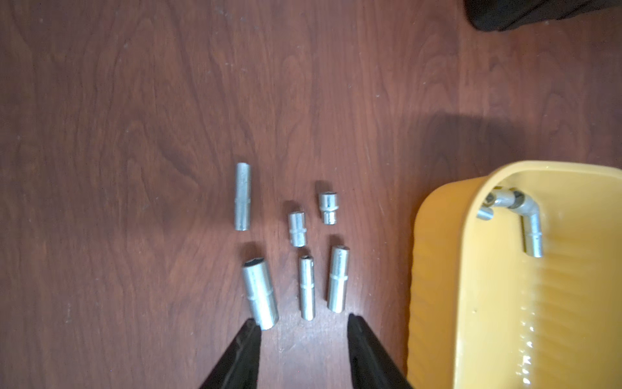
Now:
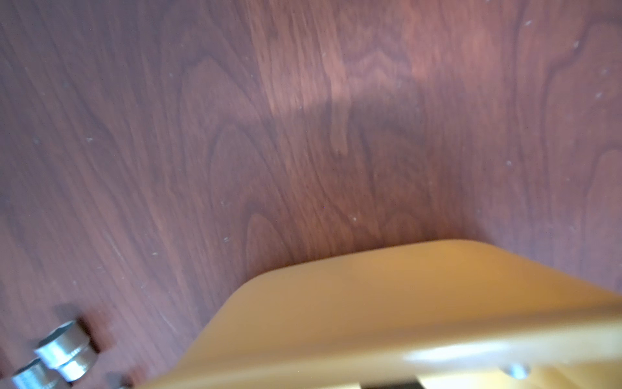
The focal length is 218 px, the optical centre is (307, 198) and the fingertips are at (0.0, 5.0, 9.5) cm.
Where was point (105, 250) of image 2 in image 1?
[362, 154]
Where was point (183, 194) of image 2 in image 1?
[412, 137]
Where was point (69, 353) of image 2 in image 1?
[334, 206]
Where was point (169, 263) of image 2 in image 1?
[393, 172]
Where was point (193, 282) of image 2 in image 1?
[402, 186]
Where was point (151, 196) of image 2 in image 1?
[397, 133]
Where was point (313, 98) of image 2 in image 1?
[476, 115]
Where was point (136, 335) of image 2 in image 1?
[359, 210]
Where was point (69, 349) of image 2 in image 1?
[335, 204]
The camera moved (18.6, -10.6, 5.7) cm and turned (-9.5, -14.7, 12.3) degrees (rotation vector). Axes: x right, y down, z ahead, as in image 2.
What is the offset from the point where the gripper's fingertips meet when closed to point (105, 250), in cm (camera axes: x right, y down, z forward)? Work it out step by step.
In image 1: (362, 154)
Lens distortion: small
With the camera's turn undone = (362, 154) rotated by (9.5, 14.7, -12.3) degrees = (415, 89)
Parallax in x = 415 - 105 = 310 px
Pixels from centre = 415 - 307 = 108 px
Depth = (focal length * move right - pixels from centre * move ahead) / parallax = (218 * 18.6 - 108 * 5.7) / 310 = (4054.8 - 615.6) / 310 = 3439.2 / 310 = 11.1 cm
Right of the camera = (x - centre x) * depth / focal length = (105 - 307) * 11.1 / 218 = -10.3 cm
Down from the camera = (y - centre y) * depth / focal length = (250 - 198) * 11.1 / 218 = 2.6 cm
From the fingertips = (right, down, depth) - fingertips = (-10.3, 2.6, 11.1) - (0.0, 5.0, 9.5) = (-10.3, -2.4, 1.6) cm
Would the fingertips close on that exact spot? no
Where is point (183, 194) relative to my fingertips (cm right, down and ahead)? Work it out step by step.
In image 1: (412, 137)
Lens distortion: small
With the camera's turn undone = (412, 137) rotated by (9.5, 14.7, -12.3) degrees = (480, 46)
Parallax in x = 480 - 183 = 297 px
Pixels from centre = 480 - 307 = 173 px
Depth = (focal length * move right - pixels from centre * move ahead) / parallax = (218 * 18.6 - 173 * 5.7) / 297 = (4054.8 - 986.1) / 297 = 3068.7 / 297 = 10.3 cm
Right of the camera = (x - centre x) * depth / focal length = (183 - 307) * 10.3 / 218 = -5.9 cm
Down from the camera = (y - centre y) * depth / focal length = (194 - 198) * 10.3 / 218 = -0.2 cm
From the fingertips = (right, down, depth) - fingertips = (-5.9, -0.2, 10.3) - (0.0, 5.0, 9.5) = (-5.9, -5.2, 0.8) cm
Would the fingertips close on that exact spot? no
